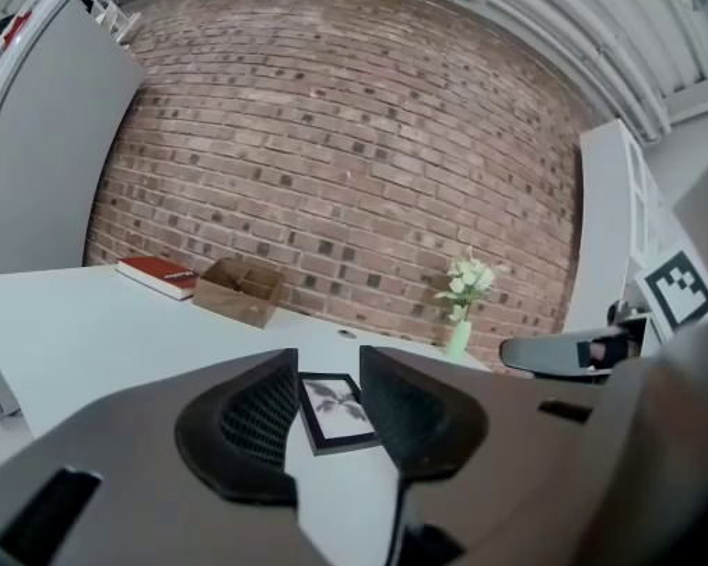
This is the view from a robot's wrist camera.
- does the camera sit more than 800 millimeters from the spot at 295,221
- Nope
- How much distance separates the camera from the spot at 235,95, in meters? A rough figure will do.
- 0.50 meters
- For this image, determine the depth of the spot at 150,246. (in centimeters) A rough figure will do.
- 56 centimeters
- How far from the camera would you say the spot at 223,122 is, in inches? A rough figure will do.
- 20 inches
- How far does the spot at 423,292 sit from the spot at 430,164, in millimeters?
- 443 millimeters
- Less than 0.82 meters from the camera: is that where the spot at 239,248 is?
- Yep
